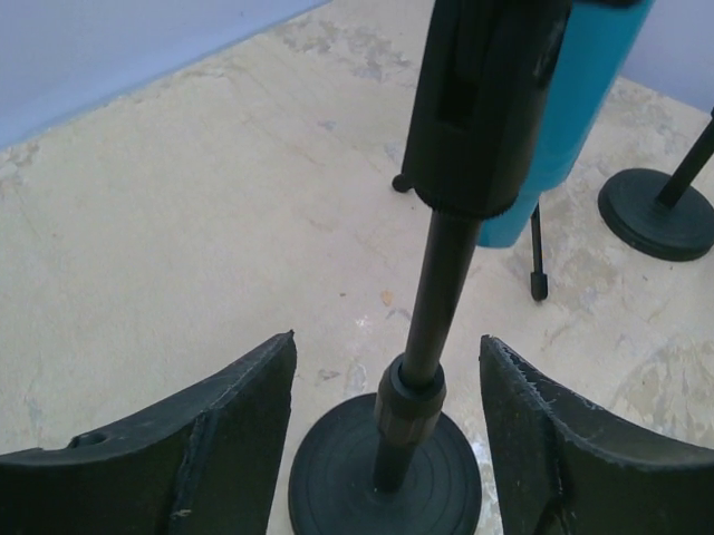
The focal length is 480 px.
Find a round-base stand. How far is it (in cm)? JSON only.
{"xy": [672, 233], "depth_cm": 41.9}
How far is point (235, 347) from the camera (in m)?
0.321
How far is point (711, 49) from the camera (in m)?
0.565
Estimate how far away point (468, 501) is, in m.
0.267
